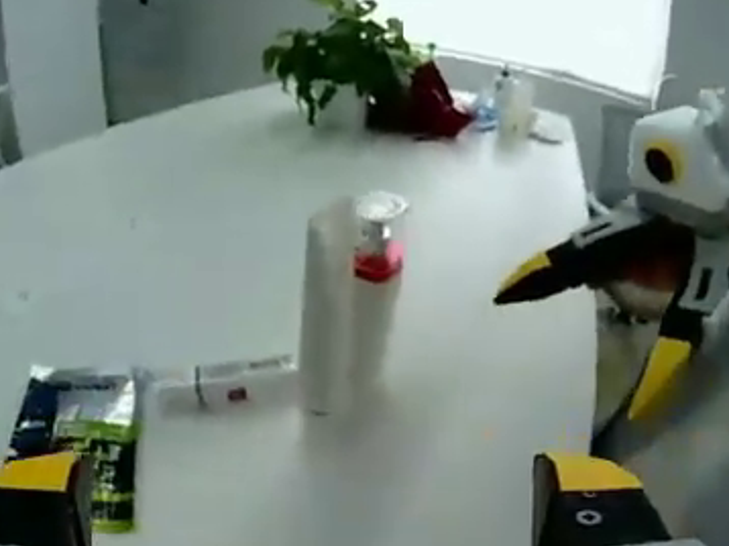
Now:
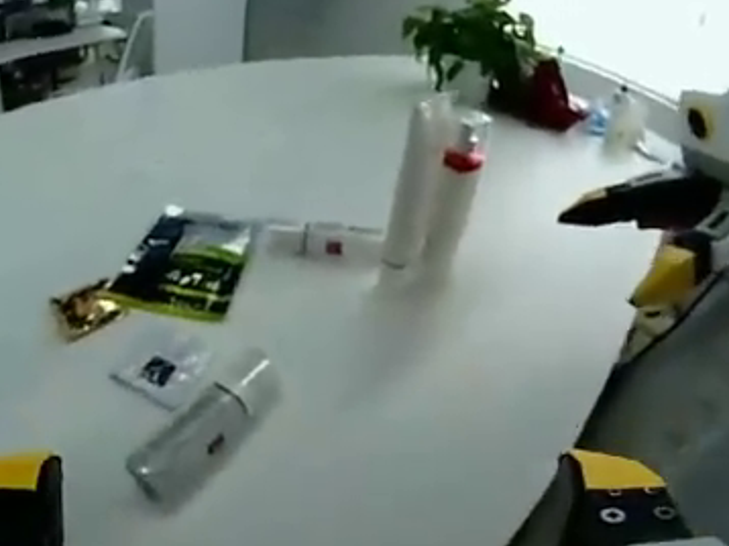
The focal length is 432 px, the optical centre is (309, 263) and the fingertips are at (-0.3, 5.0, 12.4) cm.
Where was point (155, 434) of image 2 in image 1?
out of view
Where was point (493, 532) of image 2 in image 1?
out of view
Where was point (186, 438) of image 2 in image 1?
out of view
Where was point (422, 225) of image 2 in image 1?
[343, 361]
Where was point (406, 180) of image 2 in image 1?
[313, 316]
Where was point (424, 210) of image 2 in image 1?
[343, 345]
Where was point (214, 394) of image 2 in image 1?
out of view
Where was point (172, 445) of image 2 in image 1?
out of view
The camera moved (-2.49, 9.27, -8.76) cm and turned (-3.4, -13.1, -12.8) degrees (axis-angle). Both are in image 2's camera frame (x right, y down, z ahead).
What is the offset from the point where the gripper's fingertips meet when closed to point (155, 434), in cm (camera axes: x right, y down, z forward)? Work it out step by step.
Match in image 1: out of view, so can't triangulate
Depth by eye ≈ 23.7 cm
Right of the camera ≈ -9.4 cm
Down from the camera ≈ 10.4 cm
From the fingertips = (right, down, depth) - fingertips = (-9.4, 10.4, 23.7) - (-0.3, 5.0, 12.4) = (-9.1, 5.4, 11.3) cm
Between the fingers? no
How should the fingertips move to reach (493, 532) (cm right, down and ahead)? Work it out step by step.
Match in image 1: out of view, so can't triangulate
Depth by eye ≈ 21.8 cm
Right of the camera ≈ 11.7 cm
Down from the camera ≈ 17.1 cm
From the fingertips = (right, down, depth) - fingertips = (11.7, 17.1, 21.8) - (-0.3, 5.0, 12.4) = (12.0, 12.1, 9.4) cm
Between the fingers? no
